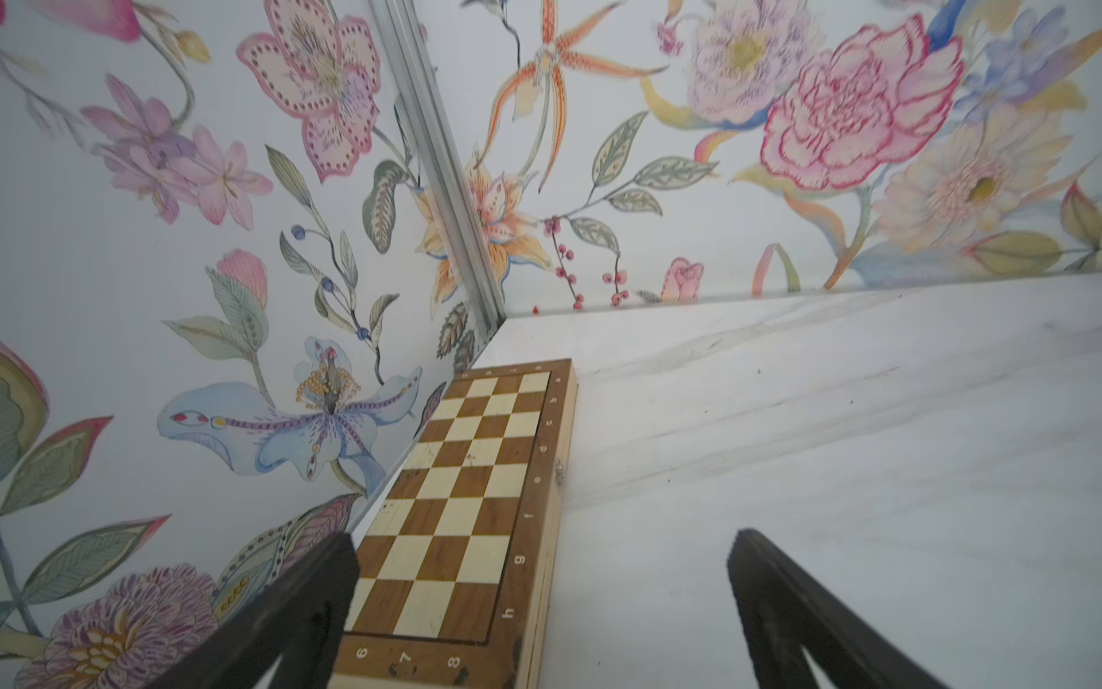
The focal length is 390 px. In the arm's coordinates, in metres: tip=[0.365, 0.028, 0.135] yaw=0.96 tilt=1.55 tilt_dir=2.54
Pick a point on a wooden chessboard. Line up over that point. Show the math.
Wooden chessboard: at (457, 549)
Spot straight below the gripper: below the image
Gap right in the image ≈ -0.077 m
Gap up in the image ≈ 0.085 m
Image right, in the arm's axes = (cos(yaw), sin(yaw)) = (cos(0.96), sin(0.96)) = (0.574, 0.819)
Image up, in the arm's axes = (-sin(yaw), cos(yaw)) = (-0.819, 0.574)
Move = gap right × image right + gap up × image up = -0.077 × (0.574, 0.819) + 0.085 × (-0.819, 0.574) = (-0.114, -0.014) m
New position = tip + move = (0.365, 0.028) + (-0.114, -0.014) = (0.251, 0.014) m
Length of the move = √((-0.114)² + (-0.014)²) = 0.115 m
Lined up to begin with (within 0.02 m)? 0.115 ≥ 0.02, so no
